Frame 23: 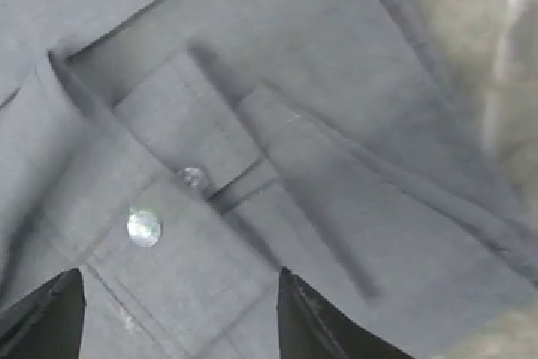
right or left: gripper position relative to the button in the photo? Right.
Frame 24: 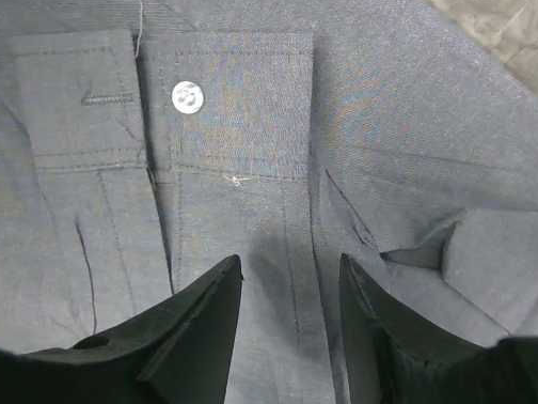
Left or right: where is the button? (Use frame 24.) Left.
